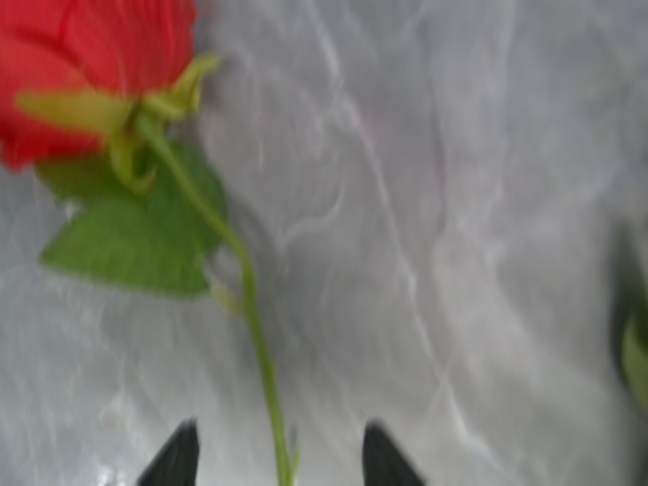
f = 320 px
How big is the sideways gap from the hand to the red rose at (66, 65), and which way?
Left by 6.1cm
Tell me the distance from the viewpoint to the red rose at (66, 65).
9.3cm
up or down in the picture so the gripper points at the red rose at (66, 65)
Up
